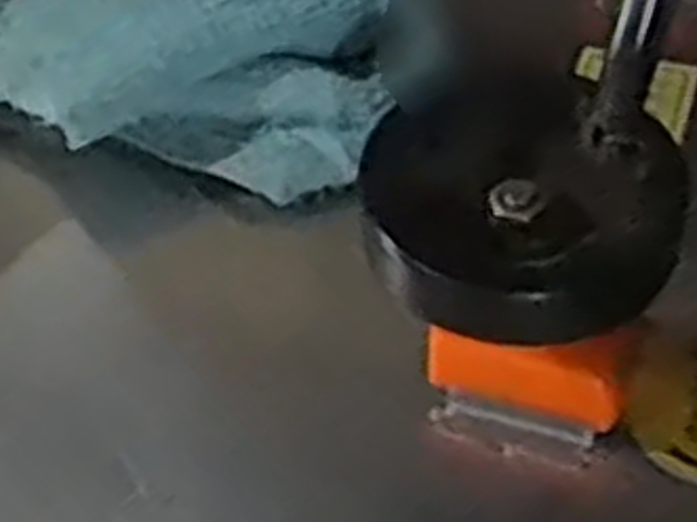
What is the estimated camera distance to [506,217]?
43.1 centimetres

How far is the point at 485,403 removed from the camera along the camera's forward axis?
472mm

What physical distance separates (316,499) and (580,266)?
121 mm

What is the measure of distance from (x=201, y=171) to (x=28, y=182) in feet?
0.255

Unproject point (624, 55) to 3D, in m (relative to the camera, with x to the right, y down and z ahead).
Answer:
(0.083, -0.062, 0.425)

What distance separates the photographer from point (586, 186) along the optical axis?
1.454 ft

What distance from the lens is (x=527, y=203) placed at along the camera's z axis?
1.416ft

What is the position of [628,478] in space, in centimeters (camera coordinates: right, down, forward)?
(9.1, 7.0, 46.3)

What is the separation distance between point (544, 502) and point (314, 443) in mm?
77

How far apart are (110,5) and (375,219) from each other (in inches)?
8.27

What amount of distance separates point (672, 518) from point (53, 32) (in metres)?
0.298

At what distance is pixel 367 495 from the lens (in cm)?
46.4

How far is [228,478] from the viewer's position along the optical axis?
1.532 feet

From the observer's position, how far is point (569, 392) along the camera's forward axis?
18.02 inches

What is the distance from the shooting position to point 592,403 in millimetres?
456

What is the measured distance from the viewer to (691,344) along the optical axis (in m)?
0.490

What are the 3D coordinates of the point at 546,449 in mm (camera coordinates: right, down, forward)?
(64, 61, 466)
